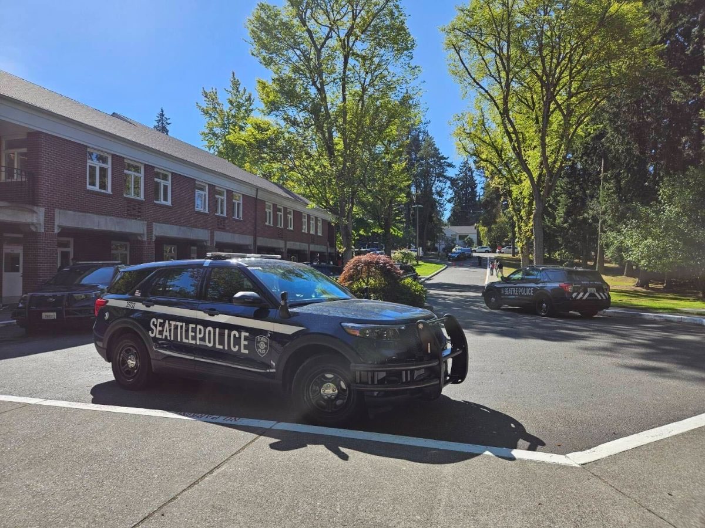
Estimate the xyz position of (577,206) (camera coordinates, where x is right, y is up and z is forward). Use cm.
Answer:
(1883, 484, 3747)

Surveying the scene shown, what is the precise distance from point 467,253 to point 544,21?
171 feet

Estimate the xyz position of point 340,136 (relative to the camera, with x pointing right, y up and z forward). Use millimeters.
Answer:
(-640, 6792, 23828)

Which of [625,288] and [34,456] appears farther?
[625,288]

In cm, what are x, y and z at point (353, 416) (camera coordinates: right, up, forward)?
(1, -151, 444)

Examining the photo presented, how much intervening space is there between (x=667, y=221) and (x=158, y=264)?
23005 mm

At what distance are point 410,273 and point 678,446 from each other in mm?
18275

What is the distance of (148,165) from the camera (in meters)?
20.2

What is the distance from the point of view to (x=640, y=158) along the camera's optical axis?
2608 centimetres

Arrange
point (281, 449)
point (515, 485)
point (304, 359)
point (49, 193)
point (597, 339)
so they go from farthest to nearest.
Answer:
1. point (49, 193)
2. point (597, 339)
3. point (304, 359)
4. point (281, 449)
5. point (515, 485)

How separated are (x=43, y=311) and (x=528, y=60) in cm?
2129

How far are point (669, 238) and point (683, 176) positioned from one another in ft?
11.0

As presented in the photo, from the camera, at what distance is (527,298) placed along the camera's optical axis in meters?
15.5

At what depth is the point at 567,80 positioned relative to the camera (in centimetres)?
2109

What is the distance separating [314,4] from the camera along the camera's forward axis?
2392 cm

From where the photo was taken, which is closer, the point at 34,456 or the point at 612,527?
the point at 612,527

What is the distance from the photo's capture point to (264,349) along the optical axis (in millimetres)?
4789

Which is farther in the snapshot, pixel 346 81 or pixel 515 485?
pixel 346 81

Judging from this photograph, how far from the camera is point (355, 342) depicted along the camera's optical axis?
431 cm

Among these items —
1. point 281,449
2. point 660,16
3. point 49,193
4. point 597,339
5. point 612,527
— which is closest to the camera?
point 612,527

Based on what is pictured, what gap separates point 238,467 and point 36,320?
954cm

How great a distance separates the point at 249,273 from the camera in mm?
5250

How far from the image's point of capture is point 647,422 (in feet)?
15.4
